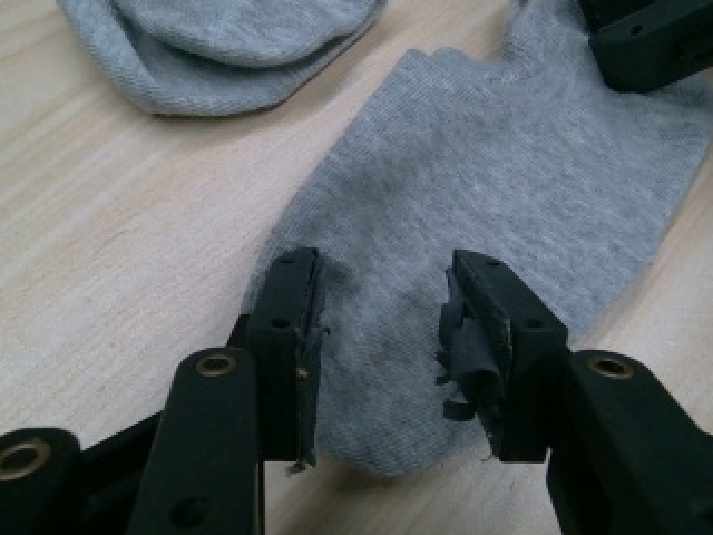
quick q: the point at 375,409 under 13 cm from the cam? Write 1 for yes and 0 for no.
1
